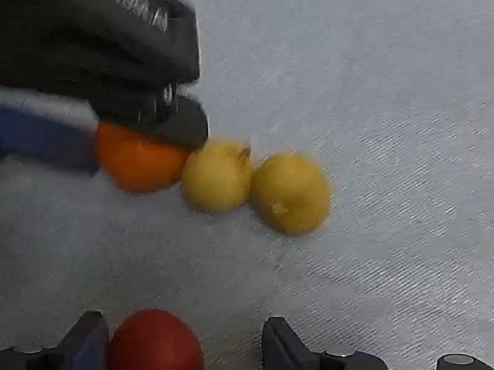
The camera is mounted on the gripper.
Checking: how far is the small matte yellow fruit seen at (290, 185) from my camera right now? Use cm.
It's 17.9 centimeters away.
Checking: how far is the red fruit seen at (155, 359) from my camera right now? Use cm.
It's 15.1 centimeters away.
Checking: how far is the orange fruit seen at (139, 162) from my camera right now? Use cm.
It's 19.6 centimeters away.
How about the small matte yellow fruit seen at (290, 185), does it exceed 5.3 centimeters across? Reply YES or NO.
NO
